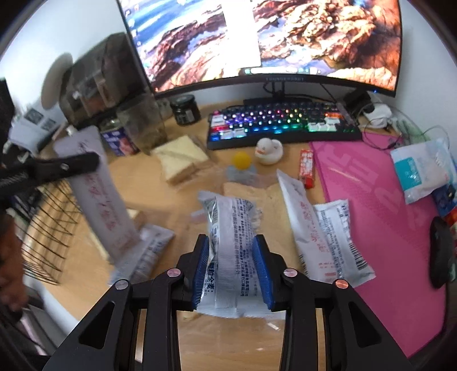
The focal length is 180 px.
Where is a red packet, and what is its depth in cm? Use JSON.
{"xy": [307, 156], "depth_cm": 26.2}
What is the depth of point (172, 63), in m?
0.259
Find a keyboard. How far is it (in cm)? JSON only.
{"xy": [302, 121], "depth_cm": 29.3}
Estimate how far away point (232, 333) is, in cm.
14.1
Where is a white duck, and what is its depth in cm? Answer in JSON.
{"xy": [268, 152], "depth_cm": 25.8}
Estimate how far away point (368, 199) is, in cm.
19.9
